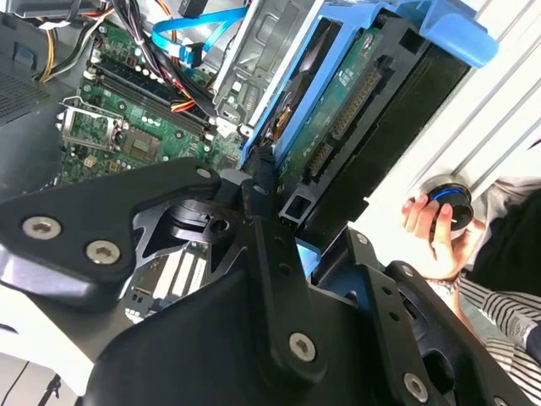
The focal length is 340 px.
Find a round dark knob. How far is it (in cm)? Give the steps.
Pixel: (453, 194)
Edges: (441, 184), (469, 222)
Apparent size = sqrt((469 - 441)**2 + (222 - 184)**2) = 47 px
True size ~ 6.0 cm
Depth = focal length * true size / apparent size = 340 * 6.0 / 47 = 43.4 cm
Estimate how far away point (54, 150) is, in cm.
42.5
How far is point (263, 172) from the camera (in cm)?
13.7
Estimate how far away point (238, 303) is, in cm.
7.4
